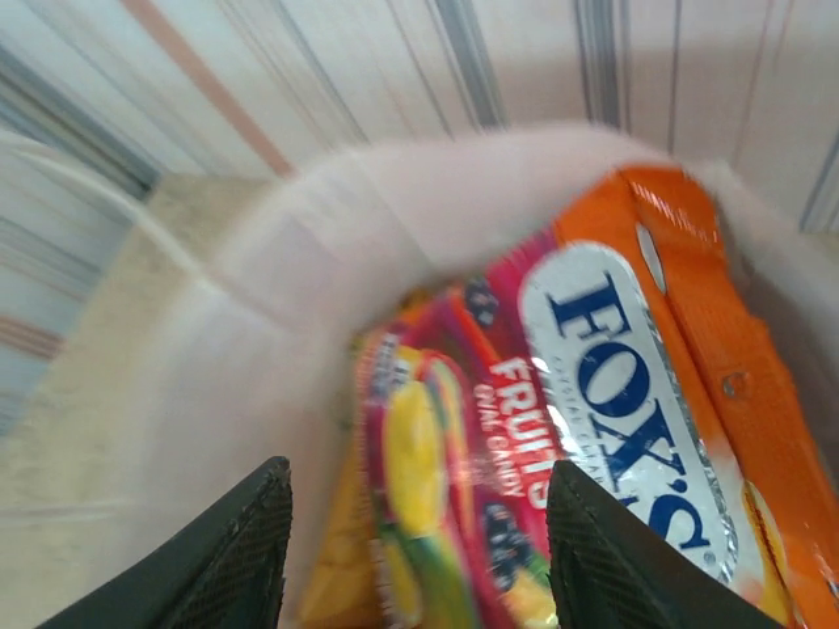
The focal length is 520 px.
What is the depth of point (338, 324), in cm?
23.3
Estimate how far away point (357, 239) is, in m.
0.211
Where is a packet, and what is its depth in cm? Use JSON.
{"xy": [607, 350], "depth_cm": 14.7}
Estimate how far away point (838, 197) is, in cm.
32.5
